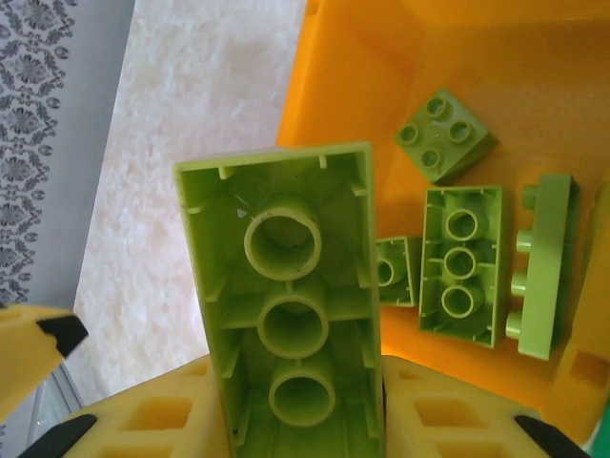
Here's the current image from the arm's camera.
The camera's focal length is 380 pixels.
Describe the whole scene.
A yellow gripper holds a green toy brick with its hollow underside facing the camera. Behind it, an orange bin holds more green bricks on a pale mottled surface. A grey area with a dark ornate pattern is at the left.
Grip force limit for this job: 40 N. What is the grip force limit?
The grip force limit is 40 N.
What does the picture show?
A yellow gripper is holding a green toy brick beside an orange bin with more green bricks in it.
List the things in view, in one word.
Bricks, bin, gripper, surface, fabric
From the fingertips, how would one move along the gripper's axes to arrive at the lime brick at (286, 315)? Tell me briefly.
Head 0.2 inches left, 0.8 inches up and 0.1 inches back.
